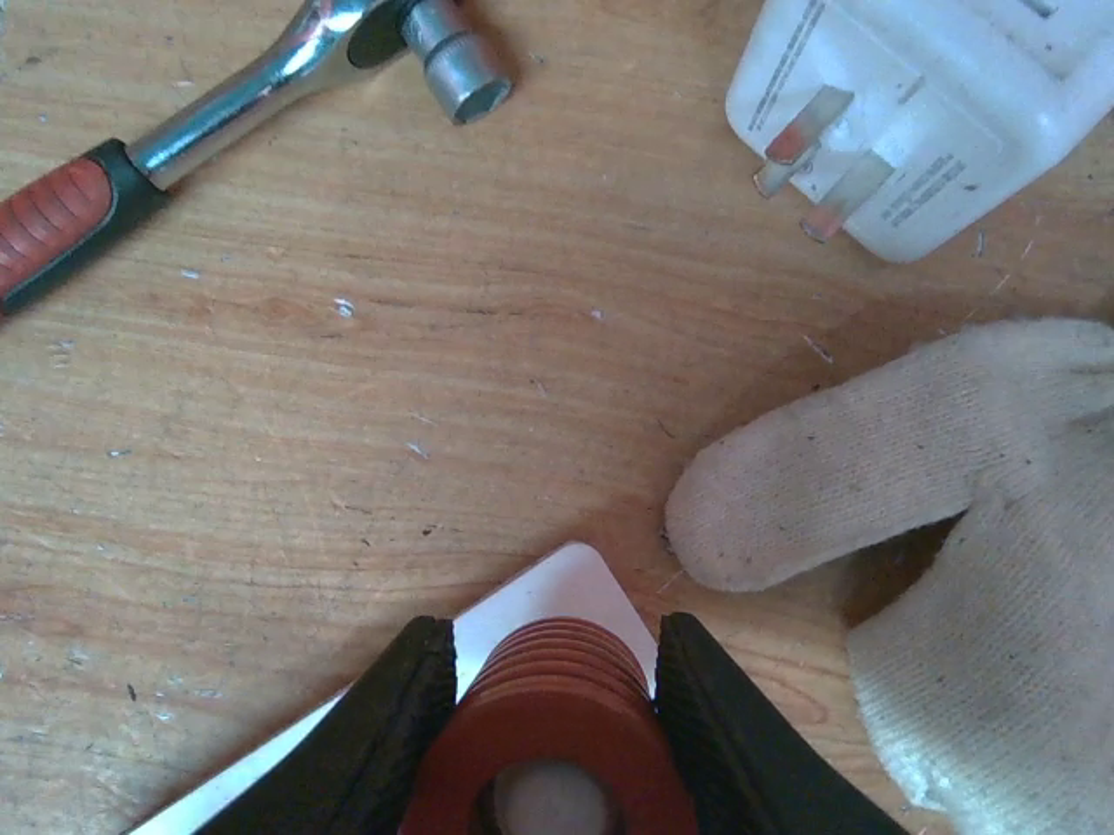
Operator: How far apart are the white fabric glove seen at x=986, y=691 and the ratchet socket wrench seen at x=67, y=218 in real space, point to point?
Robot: About 20.0 cm
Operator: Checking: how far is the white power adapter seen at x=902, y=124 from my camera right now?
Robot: About 11.9 cm
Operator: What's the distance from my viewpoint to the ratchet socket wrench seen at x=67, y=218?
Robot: About 13.9 cm
